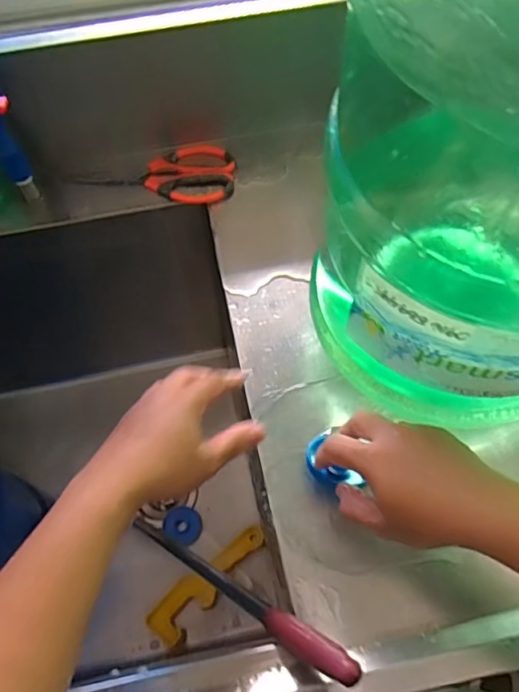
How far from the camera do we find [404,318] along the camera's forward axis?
0.351m

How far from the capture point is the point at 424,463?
0.364 metres

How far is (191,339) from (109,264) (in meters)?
0.262

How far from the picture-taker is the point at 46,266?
1.106 meters

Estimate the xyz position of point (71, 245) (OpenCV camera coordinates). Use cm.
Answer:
(-39.7, -21.2, 112.9)

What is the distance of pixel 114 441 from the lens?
1.238ft

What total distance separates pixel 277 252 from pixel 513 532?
1.213ft

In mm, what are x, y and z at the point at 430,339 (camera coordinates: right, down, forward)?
(113, -5, 354)

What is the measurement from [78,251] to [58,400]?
31.9 centimetres

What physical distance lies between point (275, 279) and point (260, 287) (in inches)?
0.73

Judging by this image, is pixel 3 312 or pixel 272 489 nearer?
pixel 272 489

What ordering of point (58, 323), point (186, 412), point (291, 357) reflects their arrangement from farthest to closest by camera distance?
1. point (58, 323)
2. point (291, 357)
3. point (186, 412)

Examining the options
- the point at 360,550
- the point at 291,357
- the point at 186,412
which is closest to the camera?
the point at 186,412

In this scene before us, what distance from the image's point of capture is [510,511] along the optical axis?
33.1 centimetres

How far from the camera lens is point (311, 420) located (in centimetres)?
49.9

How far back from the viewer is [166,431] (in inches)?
14.32

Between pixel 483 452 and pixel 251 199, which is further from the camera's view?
pixel 251 199

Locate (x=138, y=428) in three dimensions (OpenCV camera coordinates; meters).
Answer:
(-0.086, 0.059, 0.379)

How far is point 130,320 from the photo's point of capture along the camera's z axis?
1.235 m

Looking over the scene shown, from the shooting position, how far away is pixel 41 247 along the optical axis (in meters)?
1.093

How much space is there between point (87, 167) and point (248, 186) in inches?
7.82

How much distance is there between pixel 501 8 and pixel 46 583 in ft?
1.139

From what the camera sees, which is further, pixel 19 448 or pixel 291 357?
pixel 19 448
